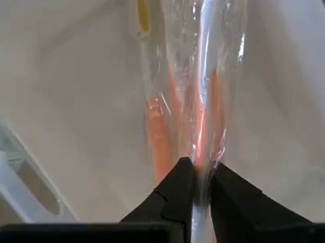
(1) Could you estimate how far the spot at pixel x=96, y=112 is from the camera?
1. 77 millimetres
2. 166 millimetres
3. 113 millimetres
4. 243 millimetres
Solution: 2
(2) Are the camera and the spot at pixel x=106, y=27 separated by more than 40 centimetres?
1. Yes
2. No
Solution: 2
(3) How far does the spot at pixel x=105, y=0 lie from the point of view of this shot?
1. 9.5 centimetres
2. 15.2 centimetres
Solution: 2
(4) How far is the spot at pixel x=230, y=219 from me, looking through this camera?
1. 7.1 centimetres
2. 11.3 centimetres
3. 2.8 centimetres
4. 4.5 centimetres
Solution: 1
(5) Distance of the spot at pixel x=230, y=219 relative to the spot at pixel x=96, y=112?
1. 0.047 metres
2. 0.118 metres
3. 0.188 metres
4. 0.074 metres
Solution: 2
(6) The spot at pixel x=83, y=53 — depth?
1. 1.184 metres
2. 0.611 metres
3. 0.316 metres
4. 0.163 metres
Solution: 4
